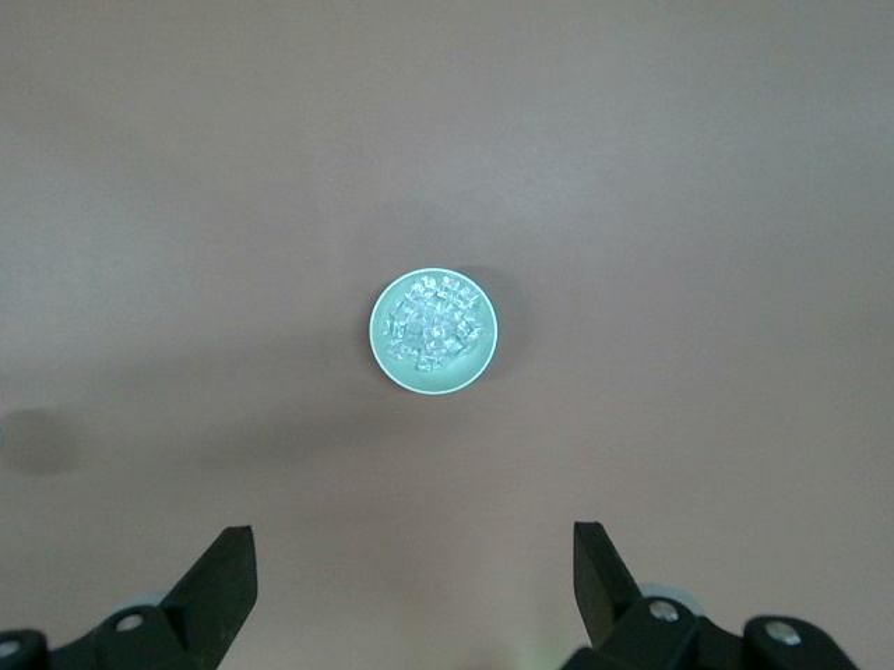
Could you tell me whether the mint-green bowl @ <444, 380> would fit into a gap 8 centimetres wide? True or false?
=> False.
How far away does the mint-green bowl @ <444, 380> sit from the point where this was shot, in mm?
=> 597 millimetres from the camera.
